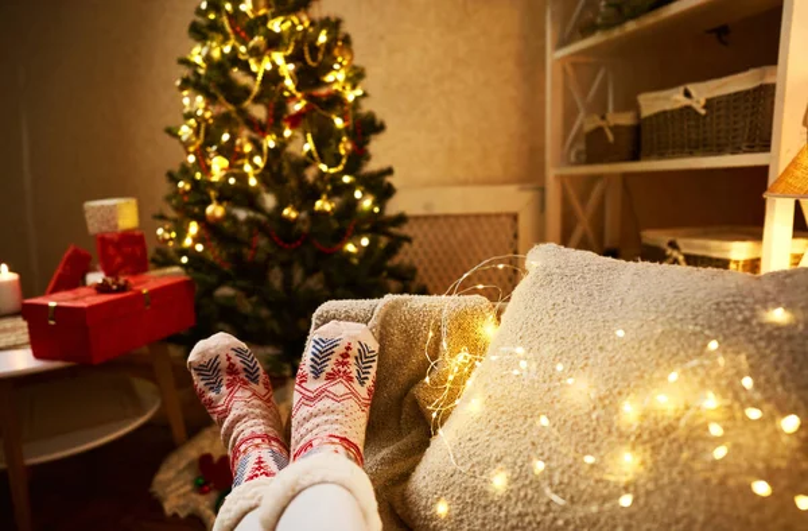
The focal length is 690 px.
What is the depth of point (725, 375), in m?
0.627
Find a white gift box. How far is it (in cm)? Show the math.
Location: (112, 214)
Edge pixels: (85, 217), (136, 212)
Size in the image = sqrt((136 - 85)^2 + (217 - 212)^2) = 51 px
Real size ≈ 11.7 cm
Depth = focal length * real size / size in the image = 690 * 11.7 / 51 = 158.3 cm
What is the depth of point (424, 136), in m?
2.129
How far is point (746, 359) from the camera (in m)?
0.623
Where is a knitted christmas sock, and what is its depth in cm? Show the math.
Location: (240, 406)
Edge pixels: (212, 337), (268, 477)
Size in the image = sqrt((268 - 212)^2 + (477 - 337)^2) = 151 px
Real size ≈ 21.1 cm
Depth = focal length * real size / size in the image = 690 * 21.1 / 151 = 96.4 cm
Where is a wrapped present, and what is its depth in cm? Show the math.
Location: (108, 318)
Edge pixels: (30, 334), (193, 302)
Size in the image = sqrt((193 - 30)^2 + (334 - 302)^2) = 166 px
Real size ≈ 31.4 cm
Depth = focal length * real size / size in the image = 690 * 31.4 / 166 = 130.5 cm
